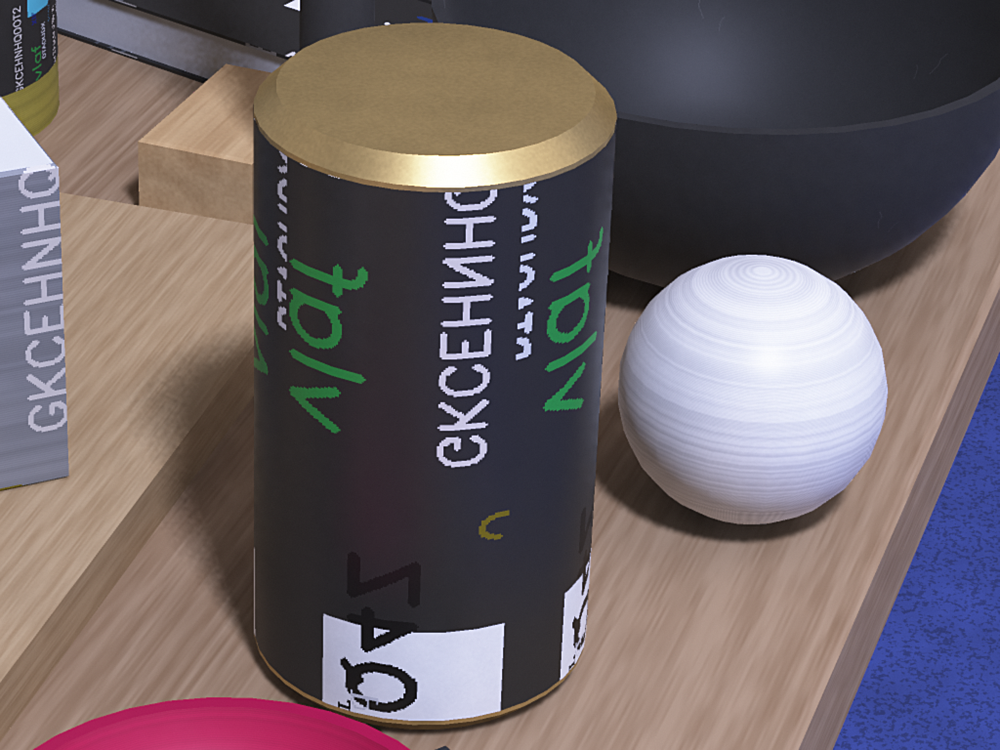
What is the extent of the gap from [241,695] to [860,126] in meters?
0.198

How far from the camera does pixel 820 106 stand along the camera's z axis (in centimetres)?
83.6

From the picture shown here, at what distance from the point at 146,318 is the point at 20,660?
0.135 metres

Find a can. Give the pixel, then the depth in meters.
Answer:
[427, 368], 0.576 meters

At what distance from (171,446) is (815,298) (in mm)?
139

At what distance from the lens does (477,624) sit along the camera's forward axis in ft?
1.986

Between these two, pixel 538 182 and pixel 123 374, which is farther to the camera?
pixel 123 374

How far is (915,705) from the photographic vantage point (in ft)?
6.159

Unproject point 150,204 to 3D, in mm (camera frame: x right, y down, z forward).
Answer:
(-87, -42, 802)

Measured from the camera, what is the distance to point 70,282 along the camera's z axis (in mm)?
745

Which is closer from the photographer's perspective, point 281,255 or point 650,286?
point 281,255

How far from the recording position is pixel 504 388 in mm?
582

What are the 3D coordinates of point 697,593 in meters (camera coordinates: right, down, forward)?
(0.041, 0.045, 0.665)

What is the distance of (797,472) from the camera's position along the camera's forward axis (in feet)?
2.167

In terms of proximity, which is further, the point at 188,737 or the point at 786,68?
the point at 786,68

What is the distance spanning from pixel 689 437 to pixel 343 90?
0.121 m

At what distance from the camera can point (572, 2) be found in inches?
32.83

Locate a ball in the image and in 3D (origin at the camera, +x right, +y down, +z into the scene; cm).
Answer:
(752,390), at (5.1, 0.3, 65.4)

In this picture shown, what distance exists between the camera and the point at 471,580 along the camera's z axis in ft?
1.969
